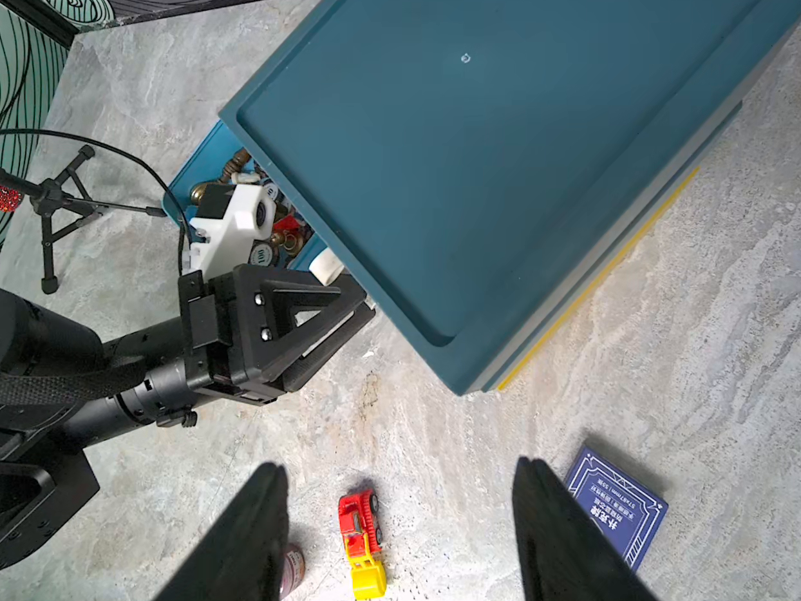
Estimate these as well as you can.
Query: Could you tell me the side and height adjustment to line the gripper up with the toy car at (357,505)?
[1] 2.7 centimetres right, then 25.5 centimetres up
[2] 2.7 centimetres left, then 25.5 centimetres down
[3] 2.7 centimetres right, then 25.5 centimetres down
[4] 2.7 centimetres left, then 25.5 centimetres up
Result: [2] 2.7 centimetres left, then 25.5 centimetres down
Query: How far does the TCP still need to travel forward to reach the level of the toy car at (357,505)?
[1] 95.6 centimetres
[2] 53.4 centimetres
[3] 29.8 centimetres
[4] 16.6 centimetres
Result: [4] 16.6 centimetres
